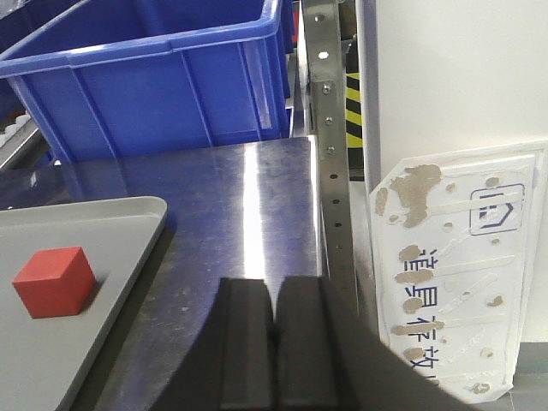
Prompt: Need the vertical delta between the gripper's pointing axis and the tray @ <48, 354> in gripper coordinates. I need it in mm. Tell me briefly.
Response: It's 134 millimeters down.

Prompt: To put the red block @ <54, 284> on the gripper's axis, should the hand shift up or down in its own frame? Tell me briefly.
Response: The gripper should go down.

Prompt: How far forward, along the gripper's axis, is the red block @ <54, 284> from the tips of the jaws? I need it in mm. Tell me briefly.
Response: Something like 153 millimeters.

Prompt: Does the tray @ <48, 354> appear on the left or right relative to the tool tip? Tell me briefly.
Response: I'd say left.

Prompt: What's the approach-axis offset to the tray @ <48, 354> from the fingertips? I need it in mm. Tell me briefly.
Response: The tray @ <48, 354> is 124 millimeters ahead.

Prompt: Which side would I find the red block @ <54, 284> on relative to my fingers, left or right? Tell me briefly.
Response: From what I can see, left.

